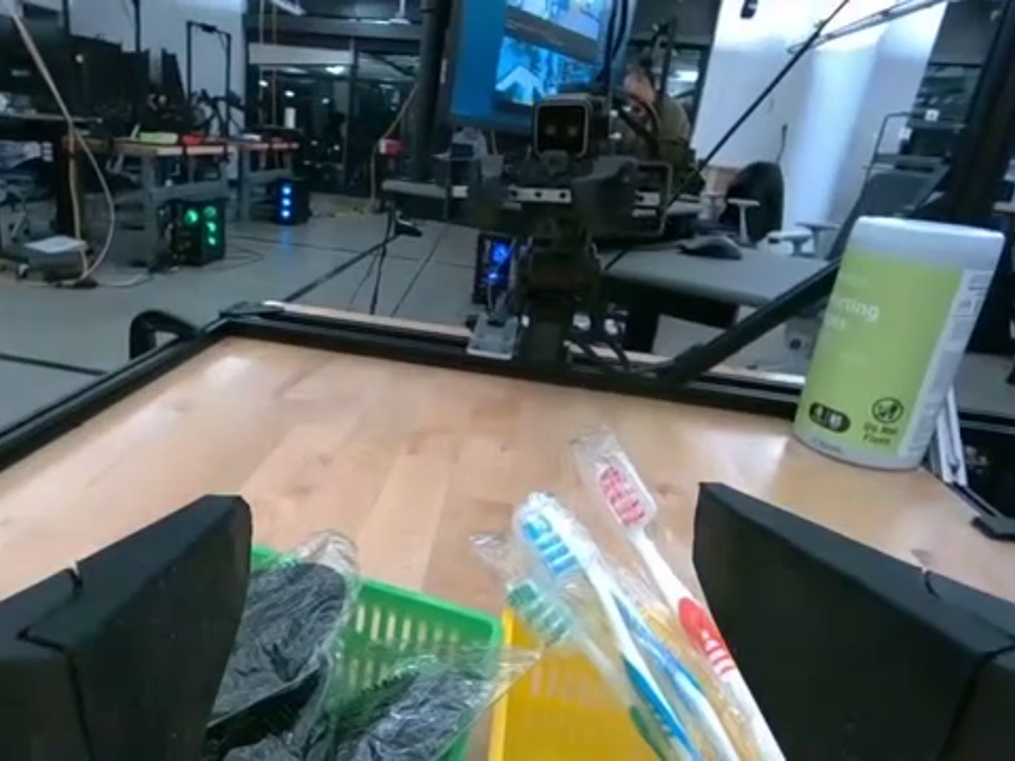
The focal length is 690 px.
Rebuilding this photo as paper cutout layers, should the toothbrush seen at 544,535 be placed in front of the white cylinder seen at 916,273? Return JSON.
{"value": "yes"}

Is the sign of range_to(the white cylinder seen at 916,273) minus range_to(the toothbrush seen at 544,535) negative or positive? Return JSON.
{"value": "positive"}

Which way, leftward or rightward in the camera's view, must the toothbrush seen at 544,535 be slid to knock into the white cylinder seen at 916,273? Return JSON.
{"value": "rightward"}

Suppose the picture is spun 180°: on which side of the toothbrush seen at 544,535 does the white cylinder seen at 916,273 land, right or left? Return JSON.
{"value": "left"}

